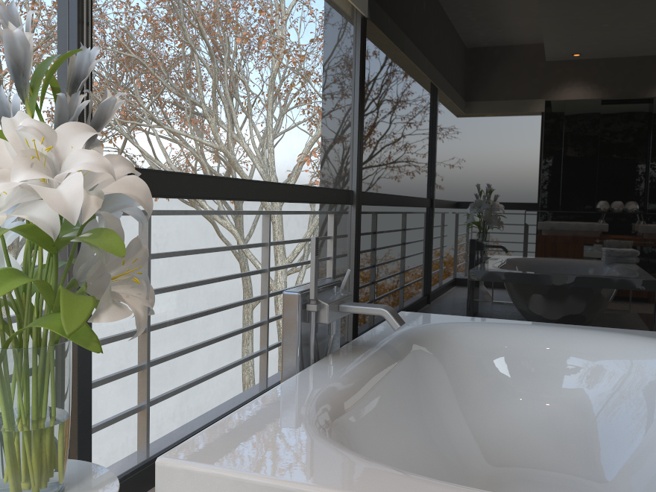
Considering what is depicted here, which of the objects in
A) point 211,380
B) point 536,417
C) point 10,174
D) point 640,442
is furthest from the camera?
point 211,380

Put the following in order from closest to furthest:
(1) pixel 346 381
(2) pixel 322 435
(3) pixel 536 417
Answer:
(2) pixel 322 435 < (1) pixel 346 381 < (3) pixel 536 417

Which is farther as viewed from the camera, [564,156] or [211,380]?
[564,156]

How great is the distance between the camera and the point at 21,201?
948 millimetres

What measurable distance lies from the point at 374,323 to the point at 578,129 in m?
1.69

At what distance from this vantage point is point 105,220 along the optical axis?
1060mm

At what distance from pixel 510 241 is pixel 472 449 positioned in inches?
71.8

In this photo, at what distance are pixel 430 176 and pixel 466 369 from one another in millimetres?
1763

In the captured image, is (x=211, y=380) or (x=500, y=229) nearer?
(x=211, y=380)

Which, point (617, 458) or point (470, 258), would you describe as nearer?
point (617, 458)

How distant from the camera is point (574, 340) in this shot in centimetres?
264

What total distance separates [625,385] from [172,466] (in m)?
1.91

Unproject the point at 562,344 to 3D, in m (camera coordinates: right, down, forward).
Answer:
(0.93, 0.39, 2.65)

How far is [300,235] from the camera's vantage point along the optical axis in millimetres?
4749

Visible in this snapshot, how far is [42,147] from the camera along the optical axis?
98 cm

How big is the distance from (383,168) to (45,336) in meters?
3.33

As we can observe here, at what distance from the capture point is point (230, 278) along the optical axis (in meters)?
5.03

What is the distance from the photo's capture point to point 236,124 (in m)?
13.5

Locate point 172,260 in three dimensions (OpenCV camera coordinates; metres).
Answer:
(-0.76, 0.07, 3.21)

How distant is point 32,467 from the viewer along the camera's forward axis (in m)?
1.04

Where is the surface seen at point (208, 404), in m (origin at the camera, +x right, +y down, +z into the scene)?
(-0.62, 0.82, 3.39)

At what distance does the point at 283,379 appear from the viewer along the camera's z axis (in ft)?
6.59

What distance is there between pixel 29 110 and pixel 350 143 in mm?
6690
